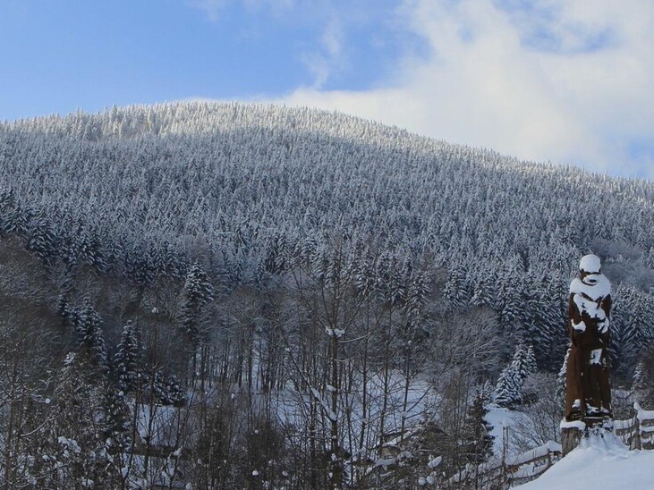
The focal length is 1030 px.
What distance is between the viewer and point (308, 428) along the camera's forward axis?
2906cm

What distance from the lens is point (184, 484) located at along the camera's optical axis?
32.6 meters

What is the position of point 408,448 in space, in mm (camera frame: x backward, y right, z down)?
(-24737, 1946, 4938)

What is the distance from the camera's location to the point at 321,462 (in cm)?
2588

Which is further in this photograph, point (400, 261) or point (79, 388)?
point (400, 261)

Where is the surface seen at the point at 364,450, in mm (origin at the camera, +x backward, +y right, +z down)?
(-24504, 883, 4942)

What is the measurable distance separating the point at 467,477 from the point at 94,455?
8.89 metres

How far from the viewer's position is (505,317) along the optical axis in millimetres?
66993

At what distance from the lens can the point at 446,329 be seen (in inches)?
1871

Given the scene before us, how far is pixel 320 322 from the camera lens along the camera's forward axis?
25.6 metres

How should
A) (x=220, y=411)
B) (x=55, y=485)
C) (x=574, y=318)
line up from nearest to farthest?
(x=574, y=318) < (x=55, y=485) < (x=220, y=411)

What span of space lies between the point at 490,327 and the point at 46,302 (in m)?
24.7

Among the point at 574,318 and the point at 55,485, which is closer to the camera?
the point at 574,318

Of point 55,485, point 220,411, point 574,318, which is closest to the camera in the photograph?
point 574,318

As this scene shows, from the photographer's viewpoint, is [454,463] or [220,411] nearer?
[454,463]

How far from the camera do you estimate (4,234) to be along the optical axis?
215 ft

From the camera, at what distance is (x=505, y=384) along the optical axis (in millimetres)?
55712

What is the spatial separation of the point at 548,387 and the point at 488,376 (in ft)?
23.0

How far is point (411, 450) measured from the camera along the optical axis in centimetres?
2497

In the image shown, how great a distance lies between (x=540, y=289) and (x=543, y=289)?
21 cm

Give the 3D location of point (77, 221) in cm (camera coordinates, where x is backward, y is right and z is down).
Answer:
(-7585, -1850, -165)

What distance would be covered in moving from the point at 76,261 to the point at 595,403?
54816 mm

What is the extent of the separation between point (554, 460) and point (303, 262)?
13198 mm
